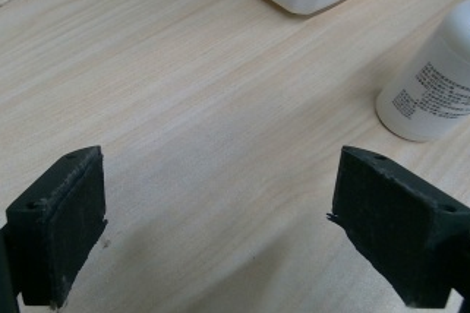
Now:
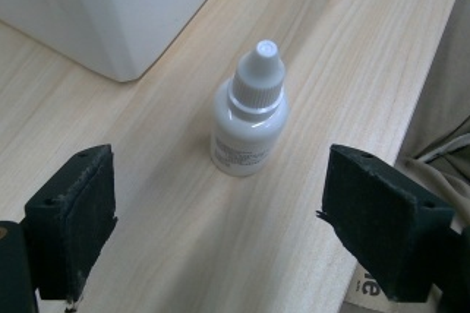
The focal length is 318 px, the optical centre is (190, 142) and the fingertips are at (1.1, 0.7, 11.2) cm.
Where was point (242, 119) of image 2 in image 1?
out of view
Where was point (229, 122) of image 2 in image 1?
[469, 37]
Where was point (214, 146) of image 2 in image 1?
[398, 89]
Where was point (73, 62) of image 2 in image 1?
out of view
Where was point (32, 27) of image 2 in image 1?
out of view
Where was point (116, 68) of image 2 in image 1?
out of view
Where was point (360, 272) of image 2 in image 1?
out of view
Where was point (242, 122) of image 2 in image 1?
out of view
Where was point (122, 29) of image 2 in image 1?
out of view
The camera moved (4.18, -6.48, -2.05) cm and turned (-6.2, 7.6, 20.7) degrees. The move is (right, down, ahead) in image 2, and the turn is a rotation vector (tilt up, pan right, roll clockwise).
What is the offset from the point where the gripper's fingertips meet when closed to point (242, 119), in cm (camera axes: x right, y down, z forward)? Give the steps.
Match in image 1: out of view, so can't triangulate
Depth by eye ~ 12.1 cm
Right of the camera = (x - centre x) * depth / focal length = (242 - 190) * 12.1 / 318 = 2.0 cm
Down from the camera = (y - centre y) * depth / focal length = (119 - 142) * 12.1 / 318 = -0.9 cm
Offset = (right, down, depth) - fingertips = (2.0, -0.9, 12.1) - (1.1, 0.7, 11.2) = (0.9, -1.6, 0.9) cm
Is that point where the fingertips would close? maybe
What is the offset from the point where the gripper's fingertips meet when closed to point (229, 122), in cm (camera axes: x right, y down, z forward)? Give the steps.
Match in image 1: (469, 37)
Lens distortion: small
Corrected for the turn = (469, 37) rotated by (6.2, -7.6, -20.7) degrees = (359, -73)
Shift in y = -73 - 122 = -195 px
Pixels from centre = -73 - 142 = -215 px
Depth = (focal length * move down - pixels from centre * move ahead) / shift = (318 * (-6.48) - (-215) * (-2.05)) / (-195) = (-2060.64 - 440.75) / (-195) = -2501.39 / (-195) = 12.8 cm
Right of the camera = (x - centre x) * depth / focal length = (229 - 190) * 12.8 / 318 = 1.6 cm
Down from the camera = (y - centre y) * depth / focal length = (122 - 142) * 12.8 / 318 = -0.8 cm
Offset = (right, down, depth) - fingertips = (1.6, -0.8, 12.8) - (1.1, 0.7, 11.2) = (0.5, -1.5, 1.6) cm
Is that point where the fingertips would close? no
